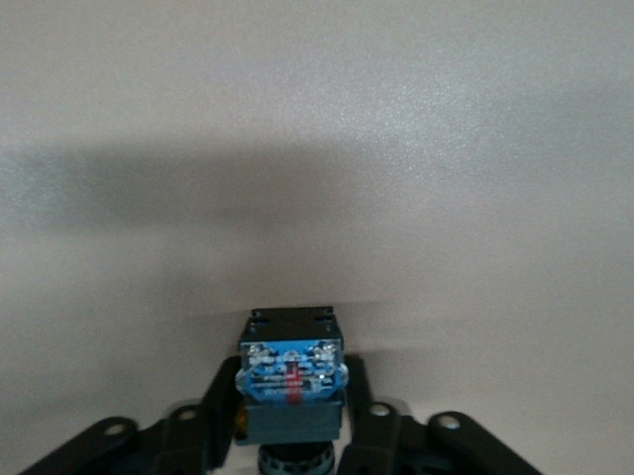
true distance the surface at x=275, y=369 to the surface at x=73, y=99	11 cm
measured depth of the surface at x=68, y=324	14 cm
the surface at x=73, y=99 z distance from camera	13 cm
measured depth of the surface at x=564, y=265	15 cm
